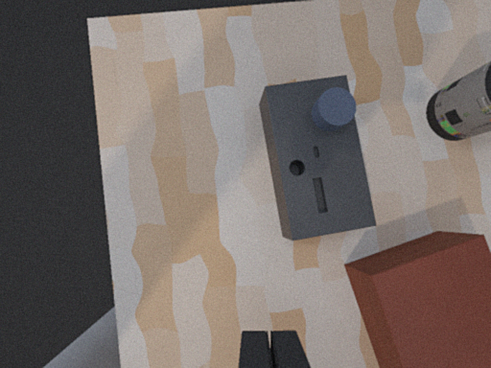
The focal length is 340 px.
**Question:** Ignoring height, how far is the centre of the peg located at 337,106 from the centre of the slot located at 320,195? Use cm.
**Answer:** 7.3

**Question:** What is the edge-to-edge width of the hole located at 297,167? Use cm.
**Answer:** 1.4

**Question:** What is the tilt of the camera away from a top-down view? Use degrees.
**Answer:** 6

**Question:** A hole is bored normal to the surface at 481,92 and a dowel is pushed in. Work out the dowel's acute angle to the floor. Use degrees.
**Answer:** 0

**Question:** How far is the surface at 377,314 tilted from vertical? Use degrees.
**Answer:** 0

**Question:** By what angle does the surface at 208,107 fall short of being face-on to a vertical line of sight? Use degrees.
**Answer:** 0

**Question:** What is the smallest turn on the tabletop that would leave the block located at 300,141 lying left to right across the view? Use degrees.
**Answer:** 80

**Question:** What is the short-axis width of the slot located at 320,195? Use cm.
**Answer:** 0.8

